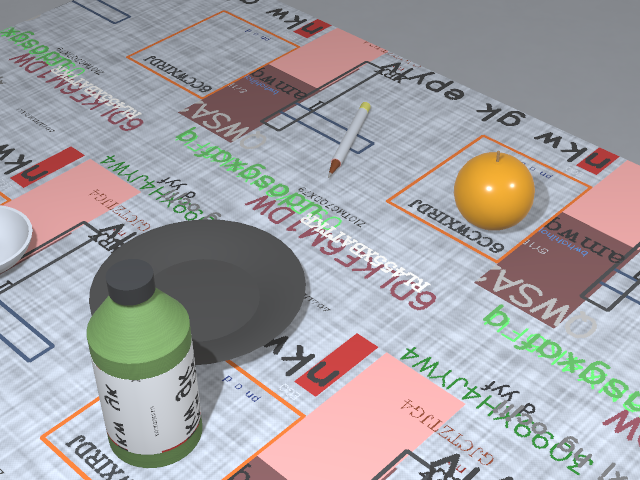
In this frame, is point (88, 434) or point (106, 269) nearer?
point (88, 434)

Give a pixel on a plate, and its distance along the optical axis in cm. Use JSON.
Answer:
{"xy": [218, 282], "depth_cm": 90.1}

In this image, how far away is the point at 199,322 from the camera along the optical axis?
0.865 metres

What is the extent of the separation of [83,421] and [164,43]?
54.7cm

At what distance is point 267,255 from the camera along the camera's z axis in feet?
2.998

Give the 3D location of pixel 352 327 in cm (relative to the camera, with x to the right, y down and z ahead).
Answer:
(2.6, 6.9, 86.4)

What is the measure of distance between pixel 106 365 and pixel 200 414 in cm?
10.0

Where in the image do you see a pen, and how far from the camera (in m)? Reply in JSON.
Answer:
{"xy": [349, 137], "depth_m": 1.050}

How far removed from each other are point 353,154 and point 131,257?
25.1cm

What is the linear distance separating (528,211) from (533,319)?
0.111m

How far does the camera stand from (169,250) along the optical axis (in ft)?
3.033

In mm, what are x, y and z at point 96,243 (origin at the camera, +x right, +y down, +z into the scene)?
(-195, 3, 948)

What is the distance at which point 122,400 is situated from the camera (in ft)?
2.353

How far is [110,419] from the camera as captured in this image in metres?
0.741

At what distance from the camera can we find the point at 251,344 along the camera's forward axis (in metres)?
0.830

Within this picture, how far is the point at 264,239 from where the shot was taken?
92.5cm

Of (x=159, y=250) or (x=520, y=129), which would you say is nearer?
(x=159, y=250)

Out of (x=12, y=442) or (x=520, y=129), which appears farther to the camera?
(x=520, y=129)

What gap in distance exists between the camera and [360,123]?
3.519 ft
